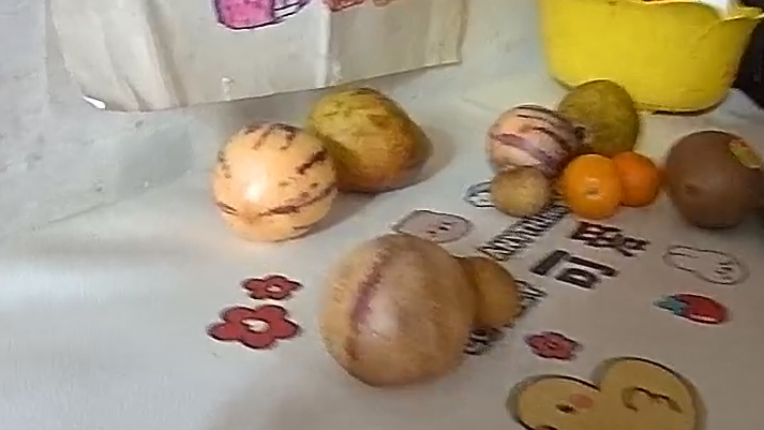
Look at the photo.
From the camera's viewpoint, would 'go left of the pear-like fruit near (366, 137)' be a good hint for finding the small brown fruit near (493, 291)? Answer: no
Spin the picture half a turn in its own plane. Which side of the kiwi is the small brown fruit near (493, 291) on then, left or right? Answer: right
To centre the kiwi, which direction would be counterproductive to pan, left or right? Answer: left
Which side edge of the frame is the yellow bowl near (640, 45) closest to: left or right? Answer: right
